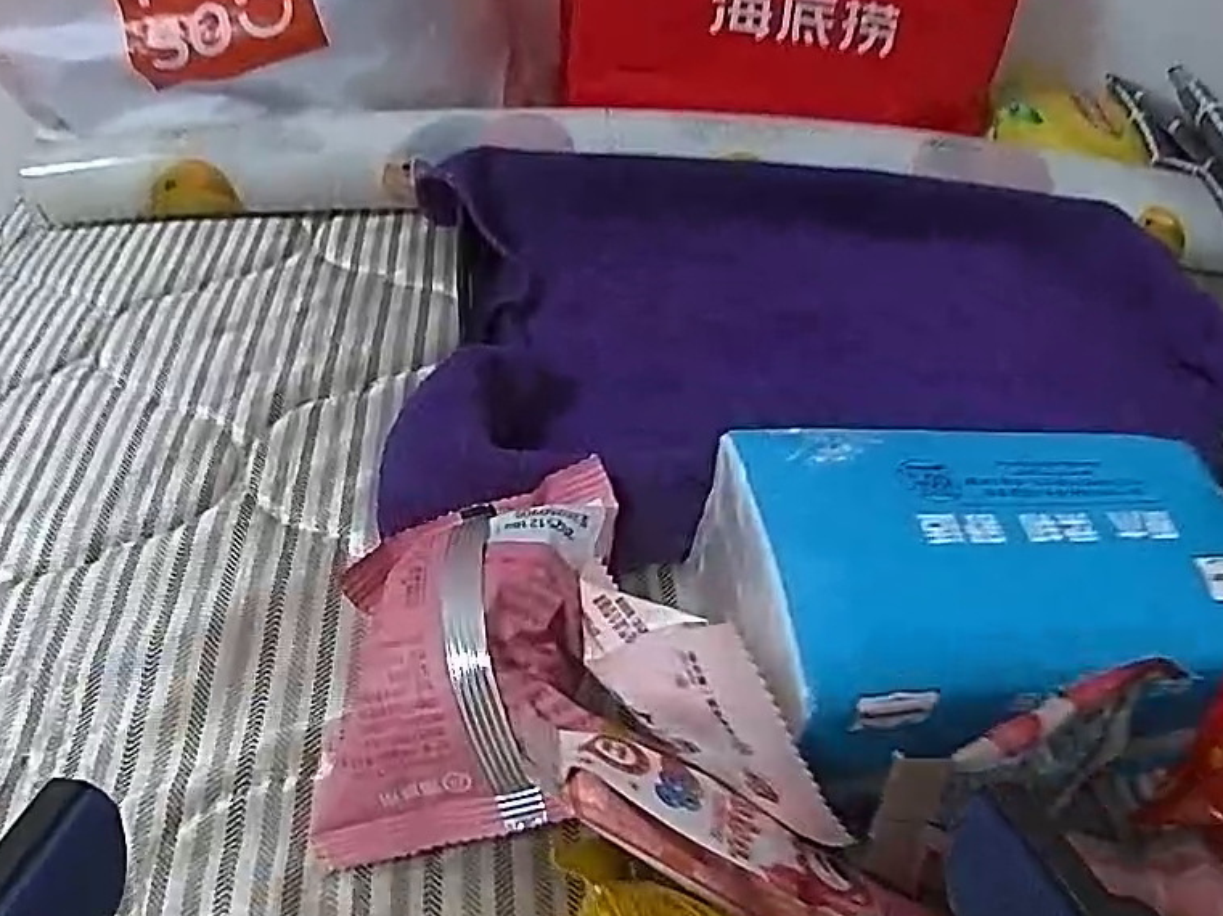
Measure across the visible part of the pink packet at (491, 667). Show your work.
True size: about 4.8 cm
Edges: (354, 656), (583, 675)
Size in pixels = sqrt((583 - 354)^2 + (675 - 656)^2) = 230 px
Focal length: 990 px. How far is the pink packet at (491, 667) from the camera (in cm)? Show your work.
Distance = focal length * true size / size in pixels = 990 * 4.8 / 230 = 20.7 cm
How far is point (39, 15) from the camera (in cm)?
37.2
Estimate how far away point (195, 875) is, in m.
0.206
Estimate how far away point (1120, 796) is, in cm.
20.3
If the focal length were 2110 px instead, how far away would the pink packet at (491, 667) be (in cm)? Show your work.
Distance = focal length * true size / size in pixels = 2110 * 4.8 / 230 = 44.0 cm
